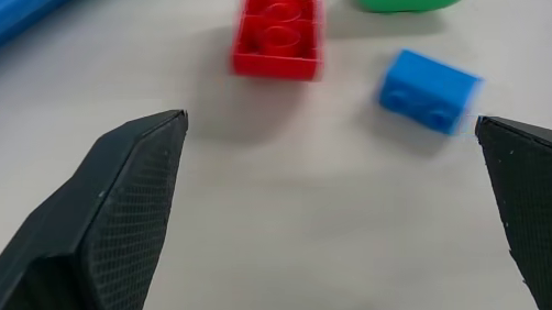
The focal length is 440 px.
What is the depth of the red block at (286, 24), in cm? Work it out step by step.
True size ≈ 3.0 cm
Edge pixels: (240, 21), (320, 27)
Apparent size = √((320 - 240)² + (27 - 21)²) = 80 px
Distance = focal length · true size / apparent size = 440 · 3.0 / 80 = 16.5 cm
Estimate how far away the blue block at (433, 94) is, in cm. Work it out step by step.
True size ≈ 3.0 cm
Edge pixels: (386, 74), (466, 108)
Apparent size = √((466 - 386)² + (108 - 74)²) = 87 px
Distance = focal length · true size / apparent size = 440 · 3.0 / 87 = 15.2 cm
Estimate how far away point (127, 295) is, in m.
0.068
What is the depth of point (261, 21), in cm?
16.6
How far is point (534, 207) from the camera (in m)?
0.078
